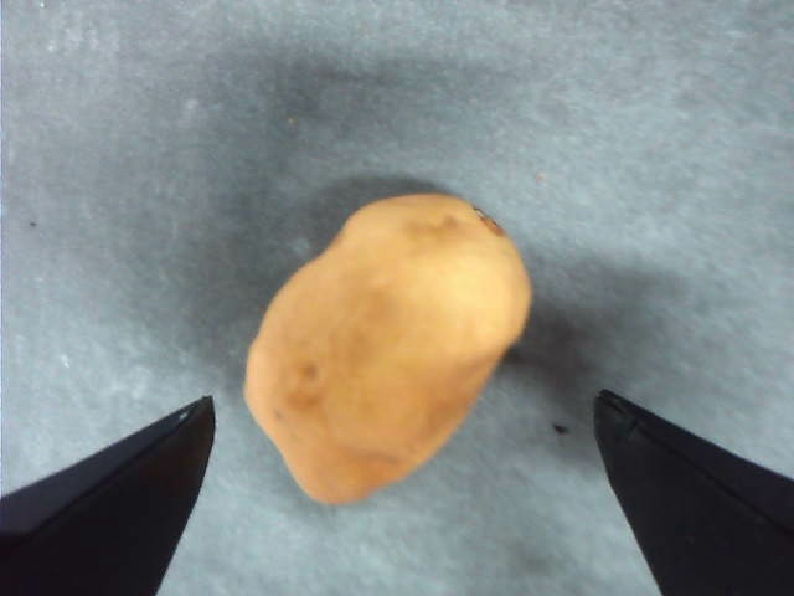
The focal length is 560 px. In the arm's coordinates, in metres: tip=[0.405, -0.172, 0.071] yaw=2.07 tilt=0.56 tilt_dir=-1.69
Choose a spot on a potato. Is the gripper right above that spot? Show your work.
Potato: at (387, 342)
Going straight down, the gripper lands at: (420, 405)
Gap right in the picture: about -0.008 m
Gap up in the picture: about 0.015 m
Picture right, in the arm's axes = (cos(yaw), sin(yaw)) = (cos(2.07), sin(2.07)) = (-0.479, 0.878)
Picture up, in the arm's axes = (-sin(yaw), cos(yaw)) = (-0.878, -0.479)
Move = gap right * picture right + gap up * picture up = -0.008 * (-0.479, 0.878) + 0.015 * (-0.878, -0.479) = (-0.009, -0.014) m
Goal = tip + move = (0.405, -0.172) + (-0.009, -0.014) = (0.396, -0.186) m
Length of the move = sqrt((-0.009)^2 + (-0.014)^2) = 0.017 m
Lined up (within 0.02 m)? 0.017 < 0.02, so yes
